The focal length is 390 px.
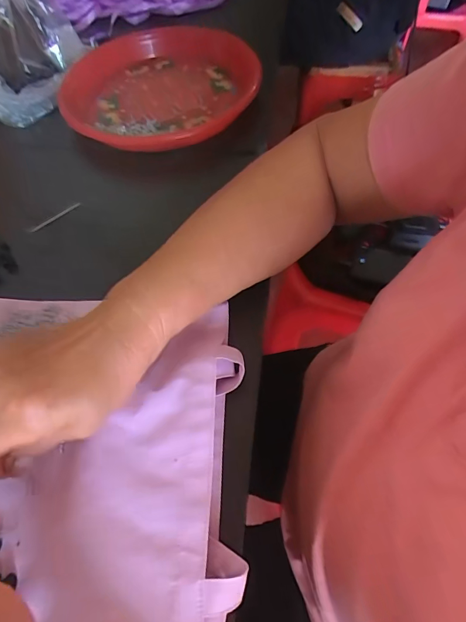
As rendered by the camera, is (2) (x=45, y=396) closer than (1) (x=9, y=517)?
Yes

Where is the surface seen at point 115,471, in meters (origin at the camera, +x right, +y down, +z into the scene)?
(-0.074, 0.101, 0.245)

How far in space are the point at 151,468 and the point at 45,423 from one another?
2.87 inches

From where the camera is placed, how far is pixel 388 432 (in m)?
0.23

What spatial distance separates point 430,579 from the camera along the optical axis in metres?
0.19

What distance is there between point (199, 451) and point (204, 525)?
0.04m

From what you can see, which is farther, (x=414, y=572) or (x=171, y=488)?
(x=171, y=488)

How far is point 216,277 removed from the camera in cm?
28.1

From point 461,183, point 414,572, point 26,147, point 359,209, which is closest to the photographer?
point 414,572

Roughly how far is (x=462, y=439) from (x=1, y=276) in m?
0.39

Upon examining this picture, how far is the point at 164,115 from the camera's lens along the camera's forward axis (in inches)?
18.56

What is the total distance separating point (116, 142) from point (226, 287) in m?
0.24

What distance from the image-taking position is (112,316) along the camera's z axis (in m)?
0.25

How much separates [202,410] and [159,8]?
2.054 feet

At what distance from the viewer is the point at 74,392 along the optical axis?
8.60 inches

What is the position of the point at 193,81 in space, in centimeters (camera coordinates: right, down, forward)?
(-5.0, -28.8, 48.9)

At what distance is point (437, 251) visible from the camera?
0.800 ft

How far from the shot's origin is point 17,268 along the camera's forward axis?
0.38 metres

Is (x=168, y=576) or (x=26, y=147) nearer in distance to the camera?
(x=168, y=576)

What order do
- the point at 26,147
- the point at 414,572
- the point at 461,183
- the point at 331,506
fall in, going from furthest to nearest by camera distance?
the point at 26,147, the point at 331,506, the point at 461,183, the point at 414,572

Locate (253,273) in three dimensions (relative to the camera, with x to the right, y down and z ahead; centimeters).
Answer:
(1.6, -2.9, 30.4)

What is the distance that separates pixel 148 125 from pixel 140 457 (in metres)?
0.36

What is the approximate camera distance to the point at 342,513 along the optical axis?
256 millimetres
